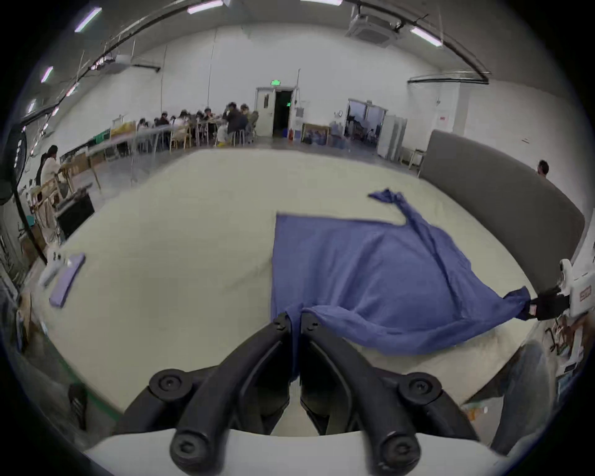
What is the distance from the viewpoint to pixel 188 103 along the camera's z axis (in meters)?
4.878

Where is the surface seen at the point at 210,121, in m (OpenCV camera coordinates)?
(-2.346, -3.163, 3.679)

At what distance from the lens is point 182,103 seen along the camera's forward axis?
189.88 inches

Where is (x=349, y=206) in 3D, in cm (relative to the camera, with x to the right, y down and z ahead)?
(16.4, -10.1, 53.1)

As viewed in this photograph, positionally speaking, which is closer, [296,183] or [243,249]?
[243,249]

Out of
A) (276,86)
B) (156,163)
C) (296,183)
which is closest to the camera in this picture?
(296,183)

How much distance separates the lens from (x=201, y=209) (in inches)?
16.84

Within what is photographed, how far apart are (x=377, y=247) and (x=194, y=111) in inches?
329.23

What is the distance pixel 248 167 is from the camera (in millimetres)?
769

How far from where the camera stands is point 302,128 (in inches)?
228.97

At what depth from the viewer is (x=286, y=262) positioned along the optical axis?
0.307 m

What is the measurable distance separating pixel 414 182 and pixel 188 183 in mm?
1371

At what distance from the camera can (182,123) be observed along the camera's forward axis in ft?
11.291

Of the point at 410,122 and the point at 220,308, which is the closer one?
the point at 220,308

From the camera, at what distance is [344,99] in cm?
531.5

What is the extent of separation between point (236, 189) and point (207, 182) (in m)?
0.148

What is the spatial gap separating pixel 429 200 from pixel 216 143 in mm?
4923

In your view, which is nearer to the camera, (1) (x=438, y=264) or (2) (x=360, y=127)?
(1) (x=438, y=264)

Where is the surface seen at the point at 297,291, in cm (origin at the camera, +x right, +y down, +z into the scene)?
(0.0, 8.0, 26.0)

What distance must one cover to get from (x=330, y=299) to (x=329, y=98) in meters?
7.586

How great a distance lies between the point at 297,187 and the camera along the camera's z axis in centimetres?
61.2

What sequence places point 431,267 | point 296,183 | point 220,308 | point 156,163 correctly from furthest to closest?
point 156,163, point 296,183, point 431,267, point 220,308

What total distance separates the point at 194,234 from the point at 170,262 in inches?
3.43
